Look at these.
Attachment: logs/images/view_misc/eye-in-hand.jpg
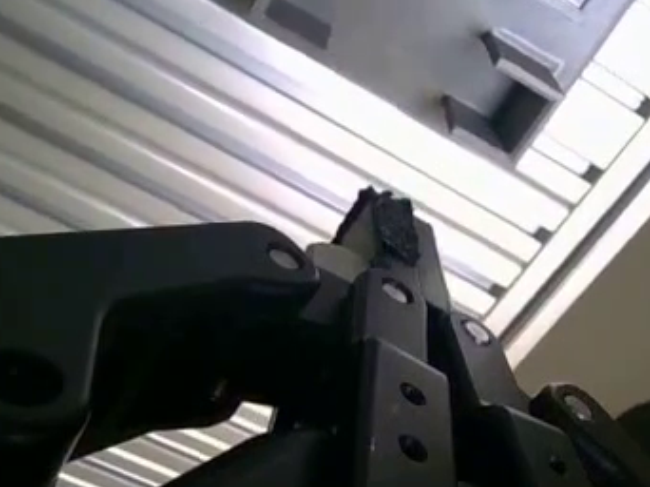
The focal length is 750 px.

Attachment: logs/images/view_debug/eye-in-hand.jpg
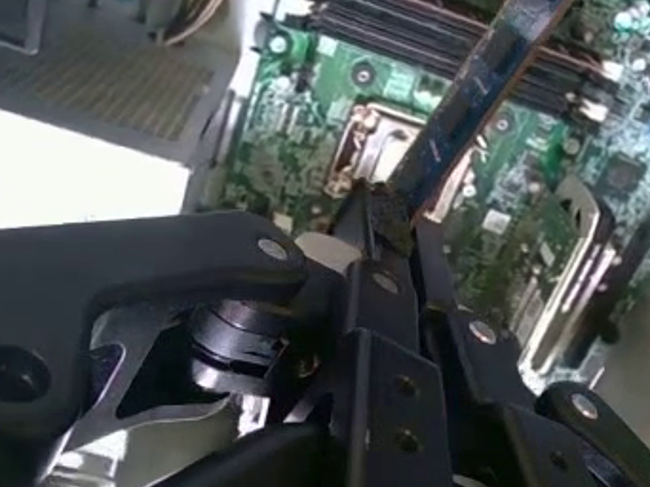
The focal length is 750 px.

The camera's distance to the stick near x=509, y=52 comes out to 5.9 inches.
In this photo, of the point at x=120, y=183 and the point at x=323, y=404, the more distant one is the point at x=120, y=183.
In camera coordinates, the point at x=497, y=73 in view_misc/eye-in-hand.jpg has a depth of 13.2 inches.
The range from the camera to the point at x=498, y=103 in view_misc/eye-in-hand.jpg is 13.4 inches.
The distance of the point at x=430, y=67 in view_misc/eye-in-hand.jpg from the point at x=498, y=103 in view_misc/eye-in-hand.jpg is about 1.4 inches.
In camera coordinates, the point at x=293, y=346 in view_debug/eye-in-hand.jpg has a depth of 4.5 inches.
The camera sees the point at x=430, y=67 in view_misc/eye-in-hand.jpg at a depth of 13.2 inches.
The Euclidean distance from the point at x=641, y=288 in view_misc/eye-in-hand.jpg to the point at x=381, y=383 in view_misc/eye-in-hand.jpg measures 53.4 inches.
